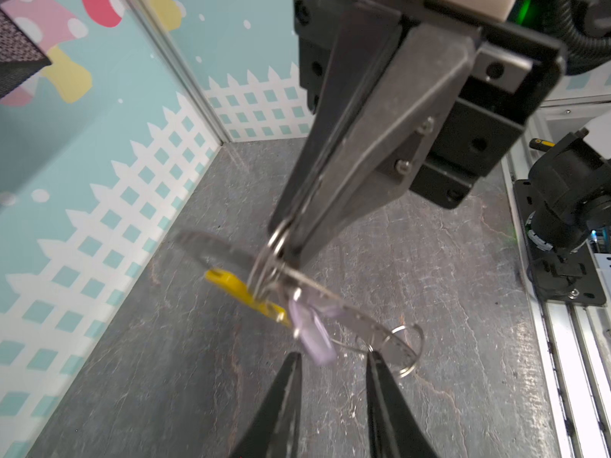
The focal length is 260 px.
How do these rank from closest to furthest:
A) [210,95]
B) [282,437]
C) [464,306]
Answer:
[282,437] < [464,306] < [210,95]

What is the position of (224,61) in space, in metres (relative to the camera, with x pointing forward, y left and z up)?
(0.631, 0.191, 0.379)

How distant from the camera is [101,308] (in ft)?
1.88

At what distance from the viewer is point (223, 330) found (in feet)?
1.48

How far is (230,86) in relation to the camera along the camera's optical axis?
68.3cm

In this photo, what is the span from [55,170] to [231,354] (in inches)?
16.97

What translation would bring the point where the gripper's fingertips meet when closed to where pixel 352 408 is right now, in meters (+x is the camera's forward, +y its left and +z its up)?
(0.231, -0.052, -0.164)

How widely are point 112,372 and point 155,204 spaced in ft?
1.11

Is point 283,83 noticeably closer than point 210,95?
Yes

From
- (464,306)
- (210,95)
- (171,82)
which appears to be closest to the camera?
(464,306)

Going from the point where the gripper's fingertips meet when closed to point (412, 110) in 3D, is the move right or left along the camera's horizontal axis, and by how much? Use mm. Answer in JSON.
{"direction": "right", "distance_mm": 23}

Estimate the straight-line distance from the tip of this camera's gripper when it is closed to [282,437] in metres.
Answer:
0.03

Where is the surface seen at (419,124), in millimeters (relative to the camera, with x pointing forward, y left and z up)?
(78, -37, 32)

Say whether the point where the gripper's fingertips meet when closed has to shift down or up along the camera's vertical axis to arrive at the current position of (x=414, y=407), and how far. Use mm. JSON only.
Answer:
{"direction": "down", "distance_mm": 154}

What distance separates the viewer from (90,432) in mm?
434

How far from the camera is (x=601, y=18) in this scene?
11.8cm

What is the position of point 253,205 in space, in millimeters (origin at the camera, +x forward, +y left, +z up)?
(596, 113, 51)

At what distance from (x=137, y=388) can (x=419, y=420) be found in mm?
427

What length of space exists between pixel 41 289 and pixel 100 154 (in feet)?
0.81

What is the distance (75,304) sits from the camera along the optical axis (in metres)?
0.53

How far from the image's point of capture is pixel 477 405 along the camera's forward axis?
0.28 metres

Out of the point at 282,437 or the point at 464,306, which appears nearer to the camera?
the point at 282,437

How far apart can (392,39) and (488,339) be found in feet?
1.20

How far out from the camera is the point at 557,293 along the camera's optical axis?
0.29m

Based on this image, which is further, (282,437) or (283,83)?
(283,83)

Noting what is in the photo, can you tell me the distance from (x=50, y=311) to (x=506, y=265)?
0.76 metres

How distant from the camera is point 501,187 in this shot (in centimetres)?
41.3
